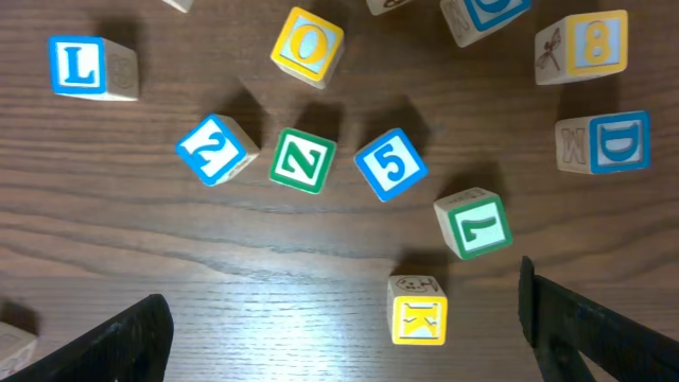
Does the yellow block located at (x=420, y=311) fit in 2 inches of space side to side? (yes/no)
Yes

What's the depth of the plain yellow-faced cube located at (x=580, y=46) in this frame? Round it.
7 inches

